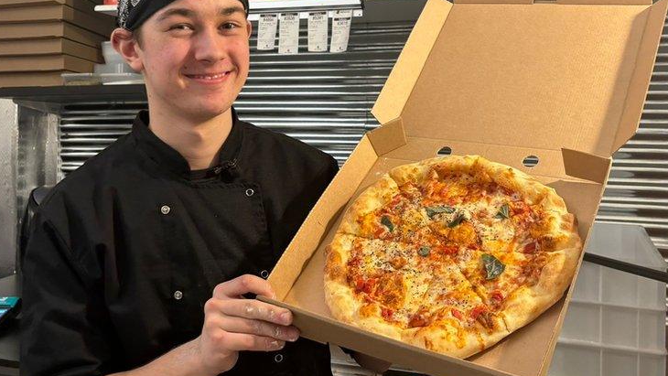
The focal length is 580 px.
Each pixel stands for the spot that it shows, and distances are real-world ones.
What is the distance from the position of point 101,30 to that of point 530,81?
2380 millimetres

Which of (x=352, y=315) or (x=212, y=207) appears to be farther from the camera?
(x=212, y=207)

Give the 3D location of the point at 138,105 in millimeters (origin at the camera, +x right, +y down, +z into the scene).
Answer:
(-1066, -449, 3114)

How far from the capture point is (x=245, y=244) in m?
1.35

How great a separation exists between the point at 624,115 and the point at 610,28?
247 mm

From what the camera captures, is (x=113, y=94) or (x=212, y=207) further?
(x=113, y=94)

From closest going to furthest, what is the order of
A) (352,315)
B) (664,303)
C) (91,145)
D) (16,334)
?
1. (352,315)
2. (664,303)
3. (16,334)
4. (91,145)

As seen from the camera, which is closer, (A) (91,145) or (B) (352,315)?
(B) (352,315)

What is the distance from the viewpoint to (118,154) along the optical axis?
136 cm

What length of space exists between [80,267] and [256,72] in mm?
1852

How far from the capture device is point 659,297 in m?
1.62

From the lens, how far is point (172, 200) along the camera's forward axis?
1314 millimetres

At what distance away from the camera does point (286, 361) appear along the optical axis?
1.35 meters

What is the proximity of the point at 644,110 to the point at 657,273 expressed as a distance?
1.28m

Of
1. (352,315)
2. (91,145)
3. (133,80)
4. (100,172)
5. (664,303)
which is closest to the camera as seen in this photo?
(352,315)

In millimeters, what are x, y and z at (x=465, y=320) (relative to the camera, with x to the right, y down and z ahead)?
(236, 239, 1071)

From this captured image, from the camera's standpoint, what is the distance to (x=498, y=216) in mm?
1270

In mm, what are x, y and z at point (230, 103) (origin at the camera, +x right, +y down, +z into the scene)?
(-231, -187, 1277)

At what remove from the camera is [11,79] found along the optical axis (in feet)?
9.16

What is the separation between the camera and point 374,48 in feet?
8.92

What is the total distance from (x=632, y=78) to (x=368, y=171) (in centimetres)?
59

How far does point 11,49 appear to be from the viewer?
2.76 metres

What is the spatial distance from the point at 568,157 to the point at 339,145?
1701 mm
